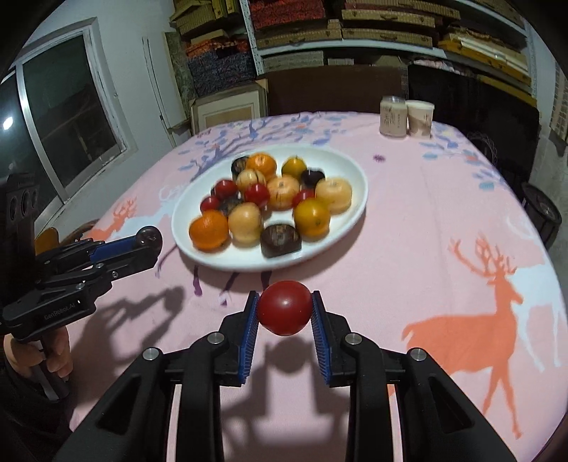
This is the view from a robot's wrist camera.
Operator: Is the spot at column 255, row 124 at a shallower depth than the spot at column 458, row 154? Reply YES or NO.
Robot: NO
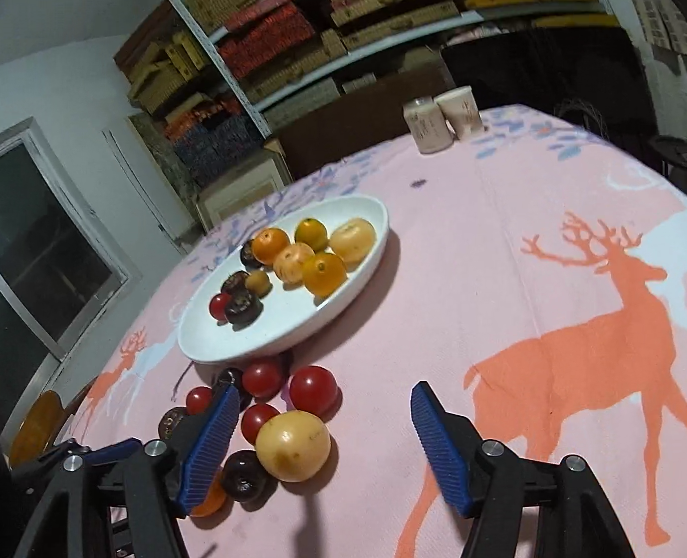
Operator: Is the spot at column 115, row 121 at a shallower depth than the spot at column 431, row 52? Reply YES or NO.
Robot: NO
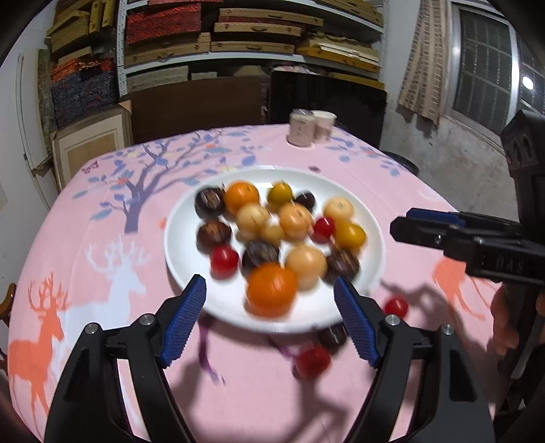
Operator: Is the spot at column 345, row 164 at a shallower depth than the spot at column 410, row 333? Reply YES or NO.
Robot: NO
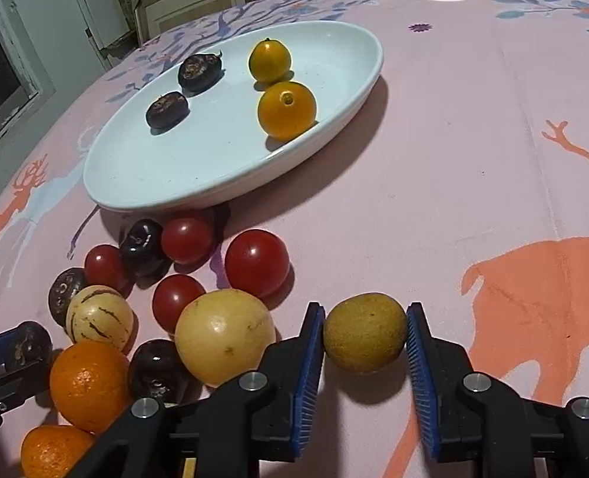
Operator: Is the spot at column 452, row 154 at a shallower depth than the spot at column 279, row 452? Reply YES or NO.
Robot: NO
